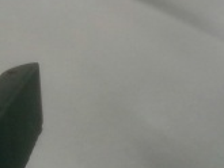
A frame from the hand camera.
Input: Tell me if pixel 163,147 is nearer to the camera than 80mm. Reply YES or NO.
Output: NO
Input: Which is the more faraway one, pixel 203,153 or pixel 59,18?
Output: pixel 59,18
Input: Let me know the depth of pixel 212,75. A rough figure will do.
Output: roughly 182mm
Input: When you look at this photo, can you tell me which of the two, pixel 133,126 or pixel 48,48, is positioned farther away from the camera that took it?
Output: pixel 48,48
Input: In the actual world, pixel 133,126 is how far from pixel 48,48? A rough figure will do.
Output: roughly 79mm
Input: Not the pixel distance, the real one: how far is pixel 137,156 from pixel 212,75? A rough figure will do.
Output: roughly 68mm
